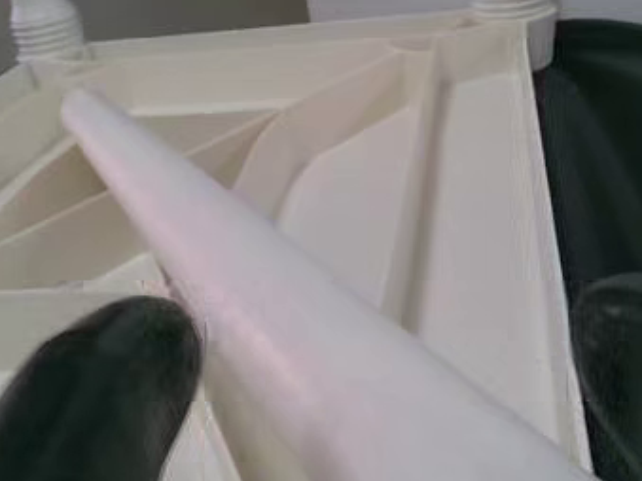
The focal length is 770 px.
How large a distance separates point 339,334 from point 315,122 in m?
0.218

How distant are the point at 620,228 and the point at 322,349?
149mm

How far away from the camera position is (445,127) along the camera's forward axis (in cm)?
32.8

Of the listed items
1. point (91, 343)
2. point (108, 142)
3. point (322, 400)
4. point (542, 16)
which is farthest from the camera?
point (542, 16)

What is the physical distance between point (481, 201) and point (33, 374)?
0.204 metres

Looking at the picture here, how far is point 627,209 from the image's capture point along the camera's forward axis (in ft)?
0.858

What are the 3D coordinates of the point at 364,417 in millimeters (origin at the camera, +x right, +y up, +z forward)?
(7, -29, 124)

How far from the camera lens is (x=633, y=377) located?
0.281ft

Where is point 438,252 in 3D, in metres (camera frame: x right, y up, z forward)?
(0.036, -0.004, 0.237)

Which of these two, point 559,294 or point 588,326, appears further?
point 559,294

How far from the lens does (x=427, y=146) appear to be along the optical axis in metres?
0.309

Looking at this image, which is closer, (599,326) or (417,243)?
(599,326)

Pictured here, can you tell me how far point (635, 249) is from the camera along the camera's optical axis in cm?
23.8

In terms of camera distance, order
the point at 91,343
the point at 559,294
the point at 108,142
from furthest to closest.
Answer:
the point at 108,142 → the point at 559,294 → the point at 91,343

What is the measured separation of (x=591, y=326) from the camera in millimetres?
97

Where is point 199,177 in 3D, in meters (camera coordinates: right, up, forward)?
(-0.036, 0.019, 0.229)

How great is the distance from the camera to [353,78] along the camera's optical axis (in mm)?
364

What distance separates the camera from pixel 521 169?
0.272 meters

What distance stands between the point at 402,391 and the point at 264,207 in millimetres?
181

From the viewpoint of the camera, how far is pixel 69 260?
0.974 feet

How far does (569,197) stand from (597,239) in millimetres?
30

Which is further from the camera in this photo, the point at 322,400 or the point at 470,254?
the point at 470,254

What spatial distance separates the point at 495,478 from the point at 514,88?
27.9 centimetres
